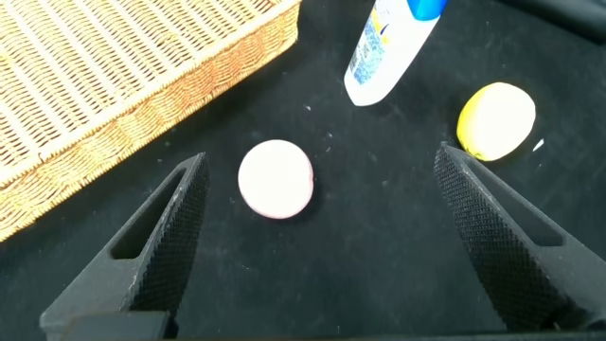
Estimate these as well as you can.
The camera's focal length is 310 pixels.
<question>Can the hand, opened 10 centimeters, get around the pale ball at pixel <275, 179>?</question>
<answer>Yes.</answer>
